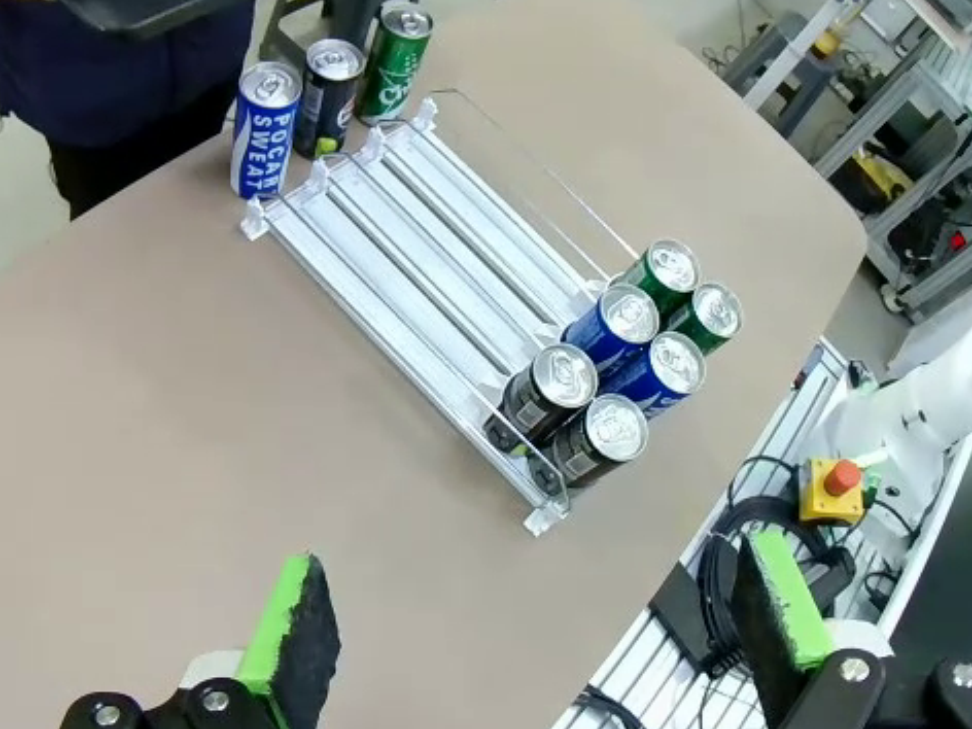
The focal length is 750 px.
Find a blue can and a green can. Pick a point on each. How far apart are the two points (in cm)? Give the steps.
Blue can: at (616, 328), depth ≈ 55.7 cm
Green can: at (402, 40), depth ≈ 63.3 cm
Offset in the image plane ≈ 31.6 cm
Depth offset = 63.3 - 55.7 = 7.6 cm
Distance = √(offset in the image plane² + depth offset²) = √(31.6² + 7.6²) = 32.5 cm
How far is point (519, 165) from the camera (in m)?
0.790
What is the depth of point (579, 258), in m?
0.761
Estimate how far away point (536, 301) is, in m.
0.712
